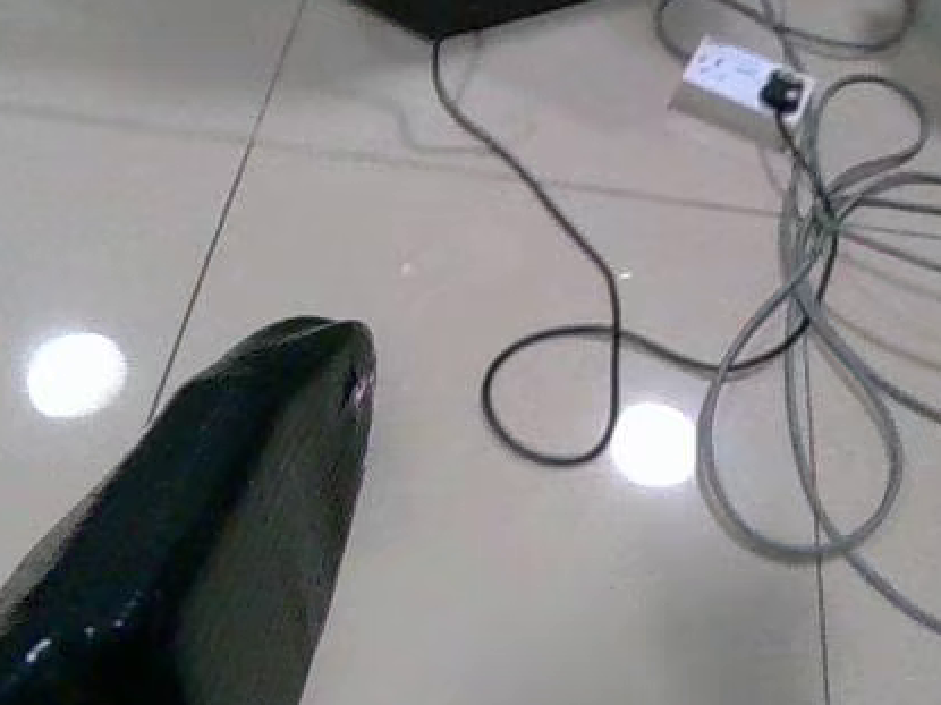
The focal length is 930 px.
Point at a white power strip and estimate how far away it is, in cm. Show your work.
Position in the image: (724, 82)
Edges: (729, 128), (758, 54)
Size in pixels = √((758 - 729)² + (128 - 54)²) = 79 px
True size ≈ 8.9 cm
Depth = focal length × true size / size in pixels = 930 × 8.9 / 79 = 104.8 cm
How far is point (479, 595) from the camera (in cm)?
70.7
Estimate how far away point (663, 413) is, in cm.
81.0
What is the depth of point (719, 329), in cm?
86.4
